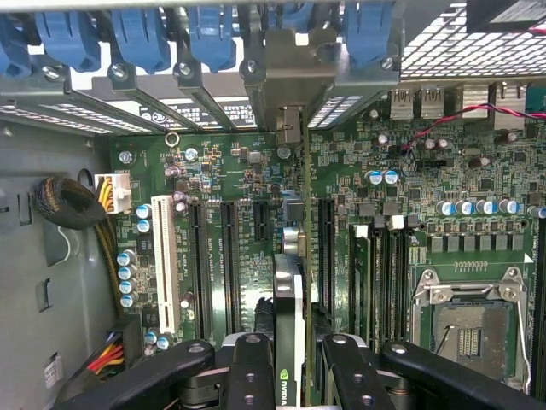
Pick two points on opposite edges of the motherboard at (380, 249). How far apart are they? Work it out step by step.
True size ≈ 27.3 cm
Edges: (118, 240), (535, 255)
Size in pixels = √((535 − 118)² + (255 − 240)²) = 417 px
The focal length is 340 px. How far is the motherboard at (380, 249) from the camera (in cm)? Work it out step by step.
Depth = focal length × true size / size in pixels = 340 × 27.3 / 417 = 22.3 cm
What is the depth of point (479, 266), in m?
0.218
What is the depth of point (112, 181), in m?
0.191
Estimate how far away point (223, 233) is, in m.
0.216
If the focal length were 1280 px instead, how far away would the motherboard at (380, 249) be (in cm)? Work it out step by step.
Depth = focal length × true size / size in pixels = 1280 × 27.3 / 417 = 83.8 cm
